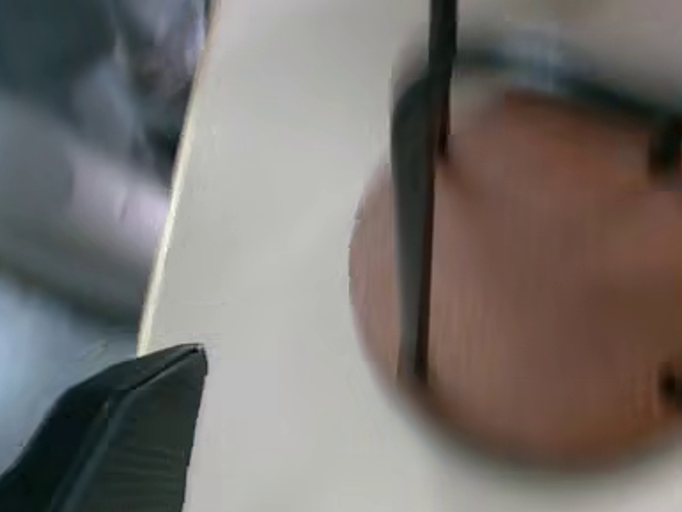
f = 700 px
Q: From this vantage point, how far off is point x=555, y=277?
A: Maybe 19.2 centimetres.
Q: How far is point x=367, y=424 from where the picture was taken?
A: 18.1 centimetres, roughly.
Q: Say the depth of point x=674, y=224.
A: I'd estimate 19.5 centimetres.
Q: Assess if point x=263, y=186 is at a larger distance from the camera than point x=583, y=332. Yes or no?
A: Yes.
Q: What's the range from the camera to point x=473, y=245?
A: Its depth is about 19.7 centimetres.
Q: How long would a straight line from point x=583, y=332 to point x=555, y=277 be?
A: approx 1.7 centimetres
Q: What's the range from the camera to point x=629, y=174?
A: Estimated at 20.4 centimetres.
